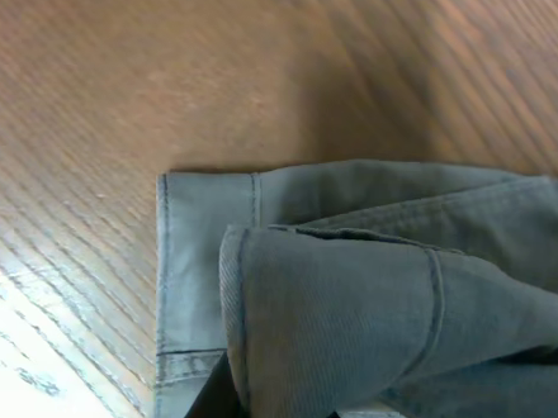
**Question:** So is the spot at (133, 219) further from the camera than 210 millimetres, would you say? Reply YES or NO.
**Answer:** NO.

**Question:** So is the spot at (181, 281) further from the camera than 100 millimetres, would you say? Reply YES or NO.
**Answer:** YES.

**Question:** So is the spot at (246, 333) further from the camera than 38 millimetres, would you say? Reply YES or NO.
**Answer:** YES.

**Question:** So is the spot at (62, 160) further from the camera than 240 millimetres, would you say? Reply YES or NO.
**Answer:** NO.

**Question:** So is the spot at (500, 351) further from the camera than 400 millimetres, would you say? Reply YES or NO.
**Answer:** NO.

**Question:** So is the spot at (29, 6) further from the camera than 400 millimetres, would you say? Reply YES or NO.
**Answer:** NO.

